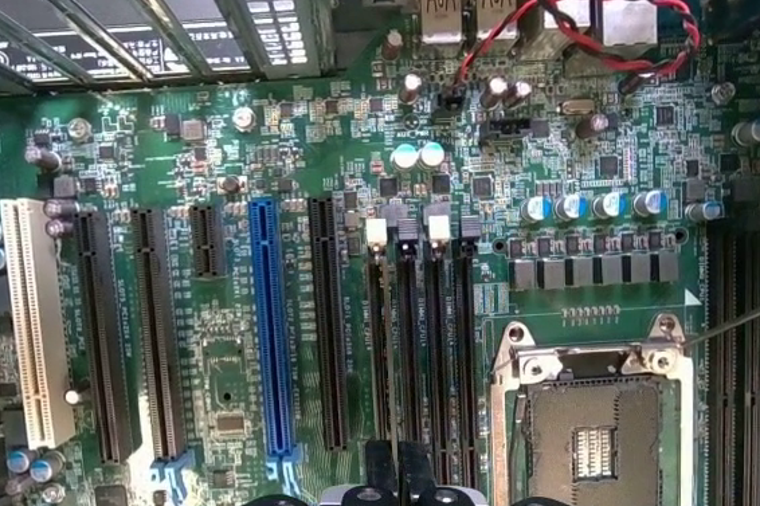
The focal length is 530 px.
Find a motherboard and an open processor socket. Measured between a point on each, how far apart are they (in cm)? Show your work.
Motherboard: pixel (234, 372), depth ≈ 19.6 cm
Open processor socket: pixel (592, 446), depth ≈ 19.7 cm
Difference across the image ≈ 13.7 cm
Depth difference = 19.7 - 19.6 = 0.1 cm
Straight-line distance = sqrt(difference across the image^2 + depth difference^2) = sqrt(13.7^2 + 0.1^2) = 13.7 cm
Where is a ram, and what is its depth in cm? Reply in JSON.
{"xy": [392, 384], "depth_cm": 19.3}
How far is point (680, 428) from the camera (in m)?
0.198
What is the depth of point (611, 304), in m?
0.194
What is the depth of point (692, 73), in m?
0.188
